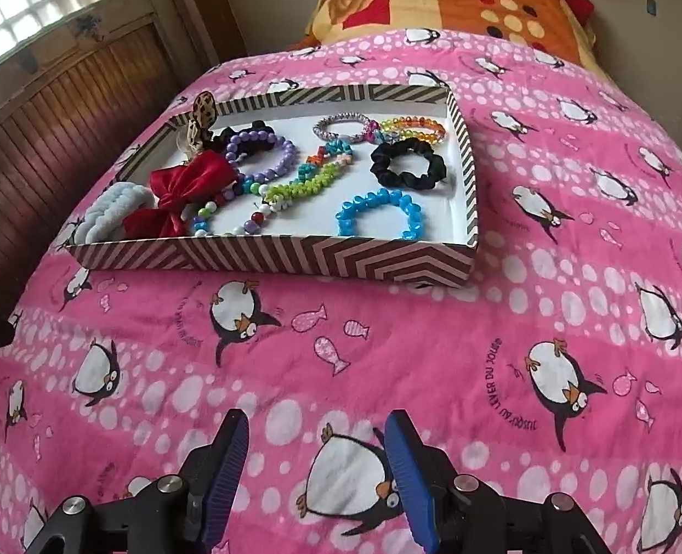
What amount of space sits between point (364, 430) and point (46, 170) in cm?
58.8

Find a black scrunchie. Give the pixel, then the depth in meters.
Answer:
[410,162], 0.265 meters

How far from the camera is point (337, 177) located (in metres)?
0.27

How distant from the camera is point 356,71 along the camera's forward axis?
396mm

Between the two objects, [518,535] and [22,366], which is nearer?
[518,535]

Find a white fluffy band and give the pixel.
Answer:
(110, 213)

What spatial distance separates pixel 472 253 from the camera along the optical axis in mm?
162

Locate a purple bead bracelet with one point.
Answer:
(262, 154)

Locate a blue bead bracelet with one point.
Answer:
(379,213)

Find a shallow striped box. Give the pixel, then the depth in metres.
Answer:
(285,259), 0.195 metres

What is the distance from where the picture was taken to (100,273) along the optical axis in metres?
0.25

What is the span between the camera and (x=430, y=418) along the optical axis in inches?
5.76

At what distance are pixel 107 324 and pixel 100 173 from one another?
0.44 m

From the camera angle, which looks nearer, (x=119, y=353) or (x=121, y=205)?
(x=119, y=353)

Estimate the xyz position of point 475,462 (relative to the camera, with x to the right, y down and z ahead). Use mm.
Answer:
(64, 82, 130)

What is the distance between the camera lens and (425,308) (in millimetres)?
184

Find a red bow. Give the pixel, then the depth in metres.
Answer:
(181, 190), 0.255 metres

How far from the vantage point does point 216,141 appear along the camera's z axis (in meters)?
0.32

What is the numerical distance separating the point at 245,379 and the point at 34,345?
233 mm

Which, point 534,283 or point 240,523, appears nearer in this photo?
point 240,523

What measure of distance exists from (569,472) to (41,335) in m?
0.40

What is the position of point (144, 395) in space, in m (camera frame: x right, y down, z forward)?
(-0.119, 0.069, 0.171)

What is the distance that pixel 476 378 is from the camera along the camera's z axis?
0.15m
